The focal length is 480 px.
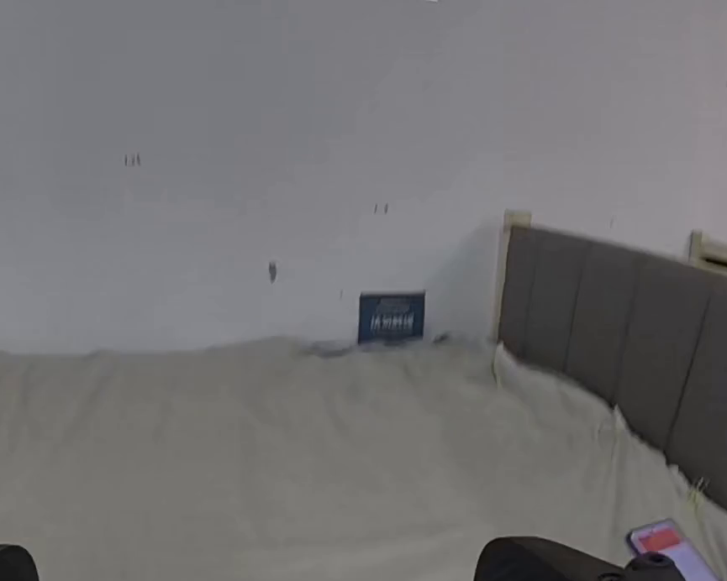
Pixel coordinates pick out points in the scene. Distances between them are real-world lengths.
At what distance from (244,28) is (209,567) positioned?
1.103 meters

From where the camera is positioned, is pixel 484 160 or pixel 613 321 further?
pixel 484 160

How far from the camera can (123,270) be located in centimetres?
106.2

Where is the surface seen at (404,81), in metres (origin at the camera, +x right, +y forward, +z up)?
(0.119, 1.131, 0.520)

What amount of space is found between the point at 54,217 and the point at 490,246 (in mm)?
1128

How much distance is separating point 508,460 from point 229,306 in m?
0.762

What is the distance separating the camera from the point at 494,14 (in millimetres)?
1145

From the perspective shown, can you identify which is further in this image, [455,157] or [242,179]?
[455,157]

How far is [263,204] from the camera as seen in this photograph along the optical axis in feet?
3.658

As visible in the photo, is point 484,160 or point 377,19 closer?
point 377,19

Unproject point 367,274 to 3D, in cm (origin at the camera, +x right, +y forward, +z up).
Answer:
(1.1, 121.1, 3.9)

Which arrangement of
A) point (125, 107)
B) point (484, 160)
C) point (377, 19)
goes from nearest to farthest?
1. point (125, 107)
2. point (377, 19)
3. point (484, 160)

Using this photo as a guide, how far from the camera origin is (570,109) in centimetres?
124.9

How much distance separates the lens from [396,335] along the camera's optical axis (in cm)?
126.0

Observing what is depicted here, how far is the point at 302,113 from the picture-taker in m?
1.093

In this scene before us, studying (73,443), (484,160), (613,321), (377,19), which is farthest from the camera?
(484,160)

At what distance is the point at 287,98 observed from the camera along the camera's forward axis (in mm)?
1077

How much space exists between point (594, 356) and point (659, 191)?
0.898 metres

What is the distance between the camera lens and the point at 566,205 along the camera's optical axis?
130.4 centimetres

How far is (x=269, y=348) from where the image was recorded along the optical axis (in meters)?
1.100

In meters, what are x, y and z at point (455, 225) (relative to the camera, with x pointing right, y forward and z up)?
(0.244, 1.238, 0.169)

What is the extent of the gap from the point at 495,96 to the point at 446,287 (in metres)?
0.524

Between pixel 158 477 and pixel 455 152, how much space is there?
3.332ft
